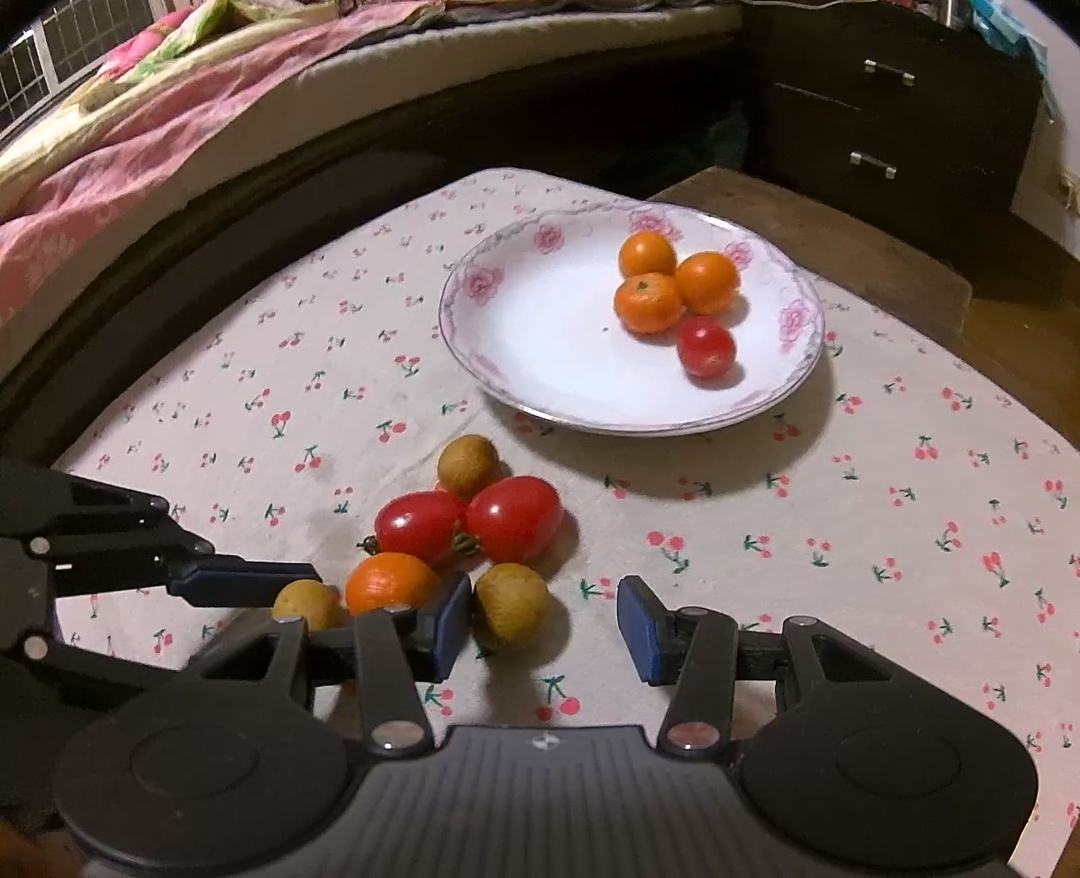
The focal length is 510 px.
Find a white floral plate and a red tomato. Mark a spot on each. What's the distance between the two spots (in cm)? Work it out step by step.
White floral plate: at (526, 318), depth ~ 25.5 cm
Red tomato: at (515, 517), depth ~ 16.8 cm
Offset in the image plane ~ 9.5 cm
Depth offset = 25.5 - 16.8 = 8.7 cm
Distance = sqrt(offset in the image plane**2 + depth offset**2) = sqrt(9.5**2 + 8.7**2) = 12.9 cm
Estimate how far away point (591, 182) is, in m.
0.588
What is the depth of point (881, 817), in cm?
3.4
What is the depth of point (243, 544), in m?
0.201
